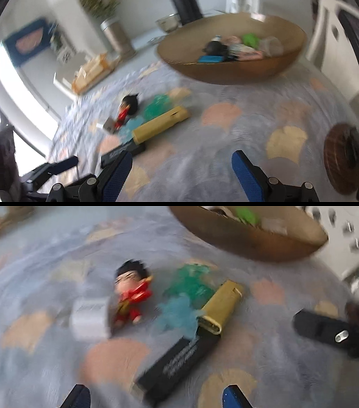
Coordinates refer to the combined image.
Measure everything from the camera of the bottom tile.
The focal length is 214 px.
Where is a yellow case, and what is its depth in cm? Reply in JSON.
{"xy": [220, 306], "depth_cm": 17.3}
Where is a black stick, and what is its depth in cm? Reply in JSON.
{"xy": [176, 365], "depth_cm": 14.8}
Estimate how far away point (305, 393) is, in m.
0.15
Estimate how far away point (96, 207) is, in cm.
35.5
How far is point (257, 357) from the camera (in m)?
0.17
